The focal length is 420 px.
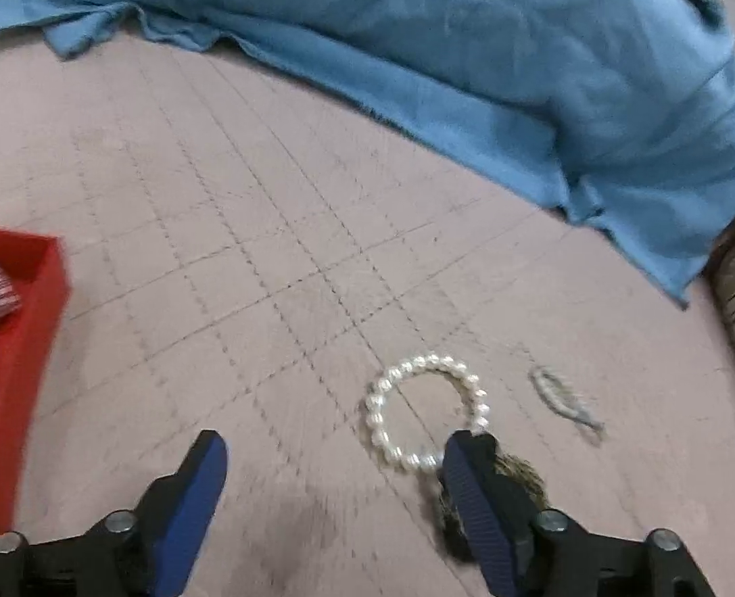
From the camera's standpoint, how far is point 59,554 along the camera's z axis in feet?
0.176

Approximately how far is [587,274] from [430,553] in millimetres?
291

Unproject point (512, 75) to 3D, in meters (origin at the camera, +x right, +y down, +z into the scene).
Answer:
(0.145, -0.220, 0.348)

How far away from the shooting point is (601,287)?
1.140ft

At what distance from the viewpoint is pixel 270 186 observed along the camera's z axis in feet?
0.799

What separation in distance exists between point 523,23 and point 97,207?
38.1 centimetres

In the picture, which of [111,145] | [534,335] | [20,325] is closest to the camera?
[20,325]

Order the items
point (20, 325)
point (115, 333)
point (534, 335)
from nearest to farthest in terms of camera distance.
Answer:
point (20, 325), point (115, 333), point (534, 335)

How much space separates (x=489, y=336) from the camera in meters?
0.247

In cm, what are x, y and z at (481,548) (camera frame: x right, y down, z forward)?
(2.6, 5.3, 7.5)

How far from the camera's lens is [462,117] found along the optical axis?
373 millimetres

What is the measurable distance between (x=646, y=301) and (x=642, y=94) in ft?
0.742

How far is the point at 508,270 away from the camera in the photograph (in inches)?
11.55

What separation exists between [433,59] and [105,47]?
1.008 ft

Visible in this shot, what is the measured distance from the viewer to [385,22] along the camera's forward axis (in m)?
0.324

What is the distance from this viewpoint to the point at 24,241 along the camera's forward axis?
4.91 inches

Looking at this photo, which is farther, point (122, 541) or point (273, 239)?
point (273, 239)

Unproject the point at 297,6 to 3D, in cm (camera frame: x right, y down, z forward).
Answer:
(-5.8, -27.3, 31.3)

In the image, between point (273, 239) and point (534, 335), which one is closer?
point (273, 239)

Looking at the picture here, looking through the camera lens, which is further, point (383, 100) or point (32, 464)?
point (383, 100)

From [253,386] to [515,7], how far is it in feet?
1.271

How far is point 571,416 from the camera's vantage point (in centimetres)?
24.0

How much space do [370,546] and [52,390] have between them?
0.148 m
